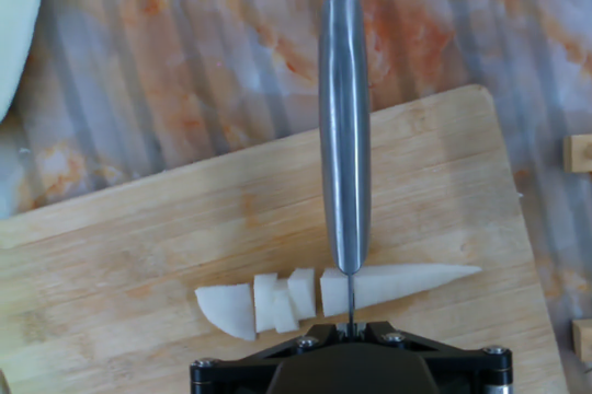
relative to the white radish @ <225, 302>, is the grey handle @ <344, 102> down or up in the photo
[A] down
[B] up
[B]
In the frame, is the grey handle to the right or to the left of the cutting board @ <111, 253>?
[A] left
[B] right
[B]
Is the white radish sitting left or right of the cutting board @ <111, 253> in the photo?
[A] right
[B] left
[A]
Does the width of the white radish fall short of 0.5 inches?
[A] No
[B] Yes
[A]
quick one: in the image, would the grey handle go down or up to get to the cutting board @ <111, 253>?
[A] down
[B] up
[A]
Which way does the cutting board @ <111, 253> need to move relative to the camera to reach the grey handle, farther or closer?
[A] farther
[B] closer
[B]
From where the camera sits, is the white radish closer or farther than the grey handle?
[A] farther
[B] closer
[A]
